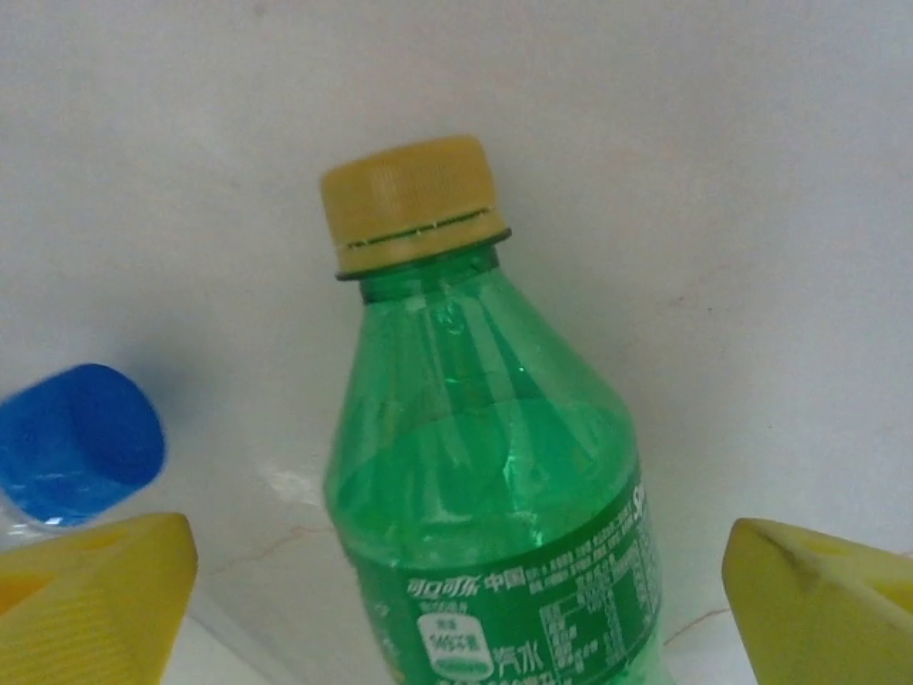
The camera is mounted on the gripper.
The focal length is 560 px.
Looking at the wrist feed, should the fingers be moved up or down to point at the yellow cap at column 411, row 196?
up
I need the approach-axis distance from the fingertips to the yellow cap at column 411, row 196. No need to be exact.
~20 mm
Sideways adjustment for the yellow cap at column 411, row 196? No need to be exact.
8 mm to the left
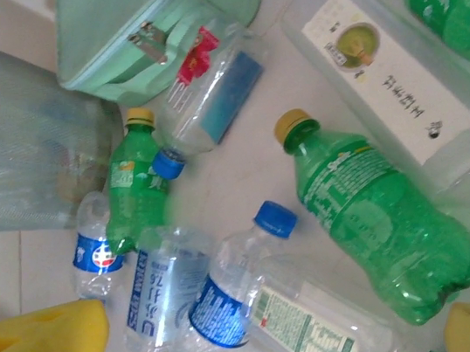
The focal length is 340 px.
Looking at the wrist feed, should the fingers be moved up or down to point at the paper label?
up
I need the approach-axis distance from the fingertips to the paper label. No need to be exact.
~122 mm
Sideways adjustment for the yellow cap? No need to be exact.
12 mm to the right
